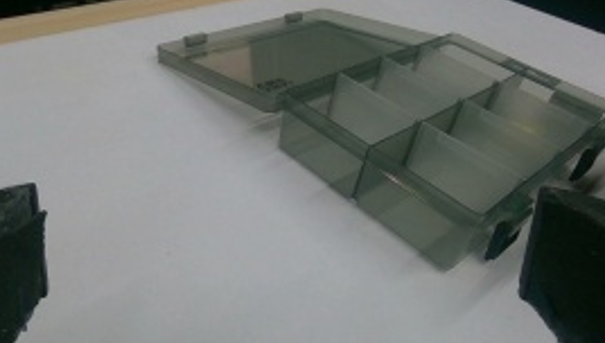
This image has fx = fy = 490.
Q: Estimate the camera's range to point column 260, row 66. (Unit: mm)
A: 393 millimeters
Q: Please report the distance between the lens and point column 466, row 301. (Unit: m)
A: 0.250 meters
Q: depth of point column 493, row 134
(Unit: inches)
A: 12.5 inches
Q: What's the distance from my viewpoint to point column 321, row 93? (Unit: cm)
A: 32.2 centimeters
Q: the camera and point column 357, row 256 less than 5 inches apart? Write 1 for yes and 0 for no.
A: 0
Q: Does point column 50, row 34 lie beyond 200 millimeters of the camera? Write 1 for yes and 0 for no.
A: 1
